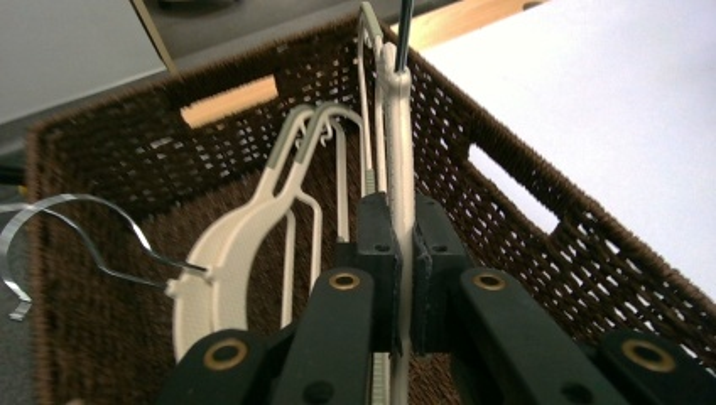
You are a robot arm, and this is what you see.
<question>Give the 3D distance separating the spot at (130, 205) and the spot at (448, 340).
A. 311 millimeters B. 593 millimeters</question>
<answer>A</answer>
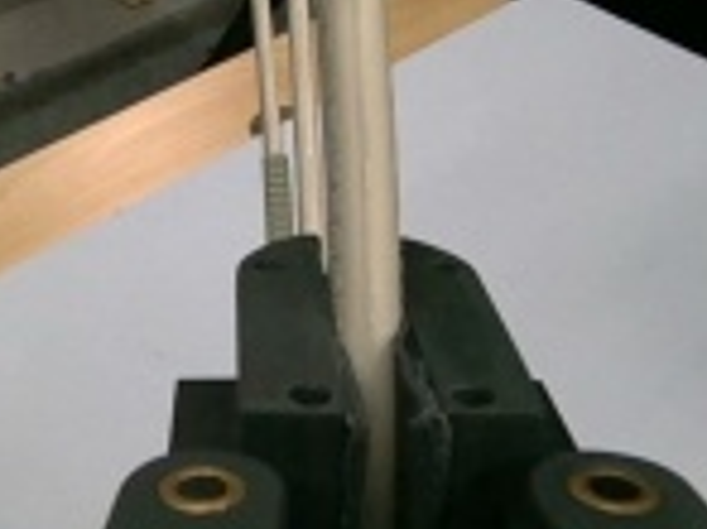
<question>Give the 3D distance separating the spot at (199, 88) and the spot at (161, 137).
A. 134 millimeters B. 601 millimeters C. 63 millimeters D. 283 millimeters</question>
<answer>C</answer>
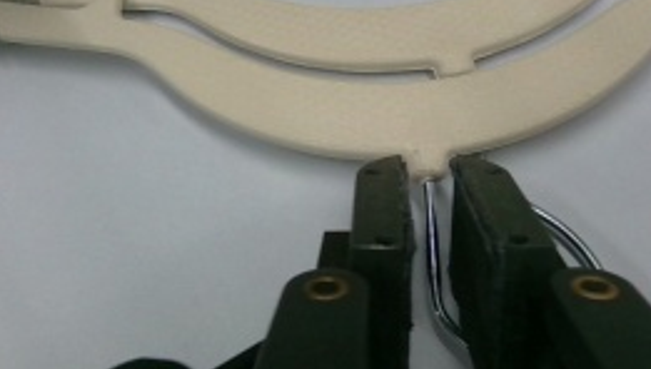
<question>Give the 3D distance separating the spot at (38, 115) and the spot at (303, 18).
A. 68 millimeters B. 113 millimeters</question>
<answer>A</answer>
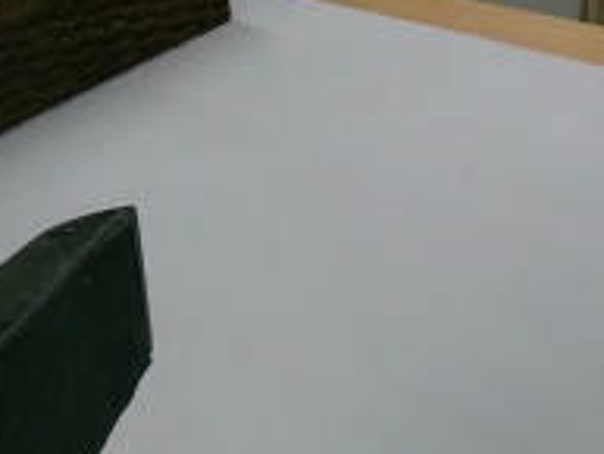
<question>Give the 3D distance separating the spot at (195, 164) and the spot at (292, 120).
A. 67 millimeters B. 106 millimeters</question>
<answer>A</answer>
